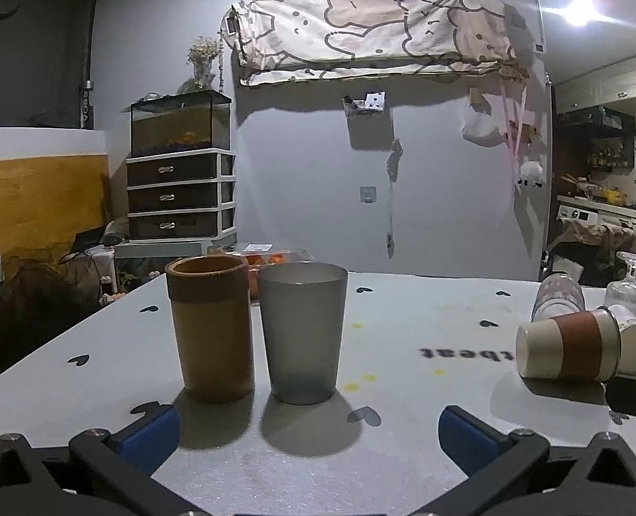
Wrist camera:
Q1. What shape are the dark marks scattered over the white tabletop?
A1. Hearts

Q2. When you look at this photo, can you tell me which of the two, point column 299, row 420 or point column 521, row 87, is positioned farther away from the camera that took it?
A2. Point column 521, row 87

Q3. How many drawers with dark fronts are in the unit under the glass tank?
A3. There are three dark-fronted drawers.

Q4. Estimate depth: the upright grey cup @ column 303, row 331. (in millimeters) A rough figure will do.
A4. 310 mm

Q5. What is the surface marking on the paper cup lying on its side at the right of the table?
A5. It has a wide brown band around a pale, cream-coloured body.

